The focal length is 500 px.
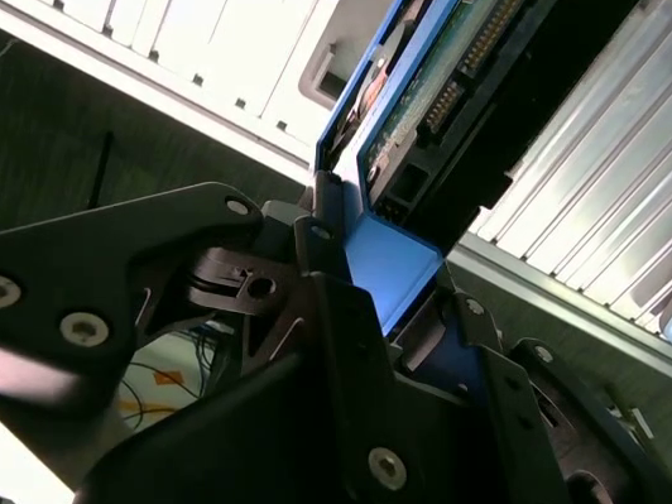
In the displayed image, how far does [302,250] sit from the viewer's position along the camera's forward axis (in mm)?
110

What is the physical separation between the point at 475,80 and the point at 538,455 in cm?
8.1

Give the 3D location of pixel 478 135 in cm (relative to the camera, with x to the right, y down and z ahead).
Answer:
(3.4, -2.8, 11.9)

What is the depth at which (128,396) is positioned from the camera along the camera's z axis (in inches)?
60.24

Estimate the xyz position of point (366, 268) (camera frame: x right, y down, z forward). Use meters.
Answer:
(0.008, 0.004, 0.133)

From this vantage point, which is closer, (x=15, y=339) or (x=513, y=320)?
(x=15, y=339)

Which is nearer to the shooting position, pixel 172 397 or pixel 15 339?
pixel 15 339

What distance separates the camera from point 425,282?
0.439 ft

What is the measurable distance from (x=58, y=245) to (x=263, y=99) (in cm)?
38.4

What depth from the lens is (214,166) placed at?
1.334 m

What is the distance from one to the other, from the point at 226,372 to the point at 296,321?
1205 millimetres

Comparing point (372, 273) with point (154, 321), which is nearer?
point (154, 321)

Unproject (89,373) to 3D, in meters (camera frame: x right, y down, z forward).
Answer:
(-0.032, 0.016, 0.064)

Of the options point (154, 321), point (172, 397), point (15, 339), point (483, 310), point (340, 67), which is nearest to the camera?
point (15, 339)

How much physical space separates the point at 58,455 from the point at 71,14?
444 mm

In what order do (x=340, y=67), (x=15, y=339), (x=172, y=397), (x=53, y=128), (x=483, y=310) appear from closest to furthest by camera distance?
(x=15, y=339) < (x=483, y=310) < (x=340, y=67) < (x=53, y=128) < (x=172, y=397)

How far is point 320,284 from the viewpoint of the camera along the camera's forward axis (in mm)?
95

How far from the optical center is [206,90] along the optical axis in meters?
0.434

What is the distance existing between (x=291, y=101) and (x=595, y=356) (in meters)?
1.584

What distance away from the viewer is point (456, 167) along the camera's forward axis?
0.123 meters

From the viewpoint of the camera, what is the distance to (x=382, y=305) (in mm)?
137

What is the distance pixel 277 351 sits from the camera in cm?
10.0

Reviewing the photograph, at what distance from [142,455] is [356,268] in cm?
8.2
